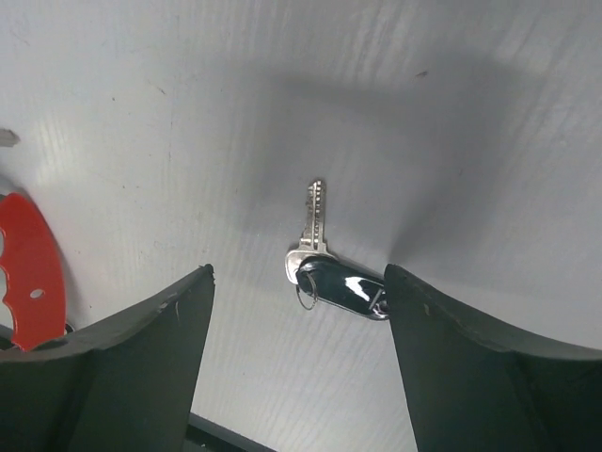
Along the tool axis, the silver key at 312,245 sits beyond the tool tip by 0.02 metres.
